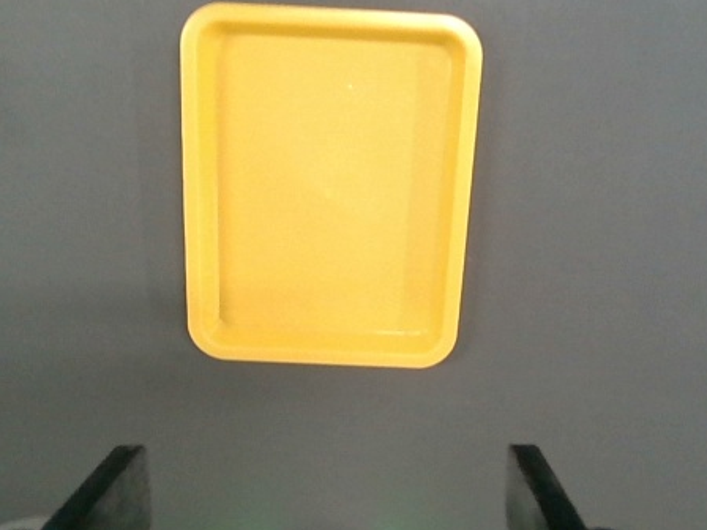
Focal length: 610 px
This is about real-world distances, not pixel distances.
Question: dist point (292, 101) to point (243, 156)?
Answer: 0.071 m

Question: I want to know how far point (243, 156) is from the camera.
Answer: 0.584 m

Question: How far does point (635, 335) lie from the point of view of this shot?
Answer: 0.635 m

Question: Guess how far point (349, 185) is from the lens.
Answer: 0.591 m

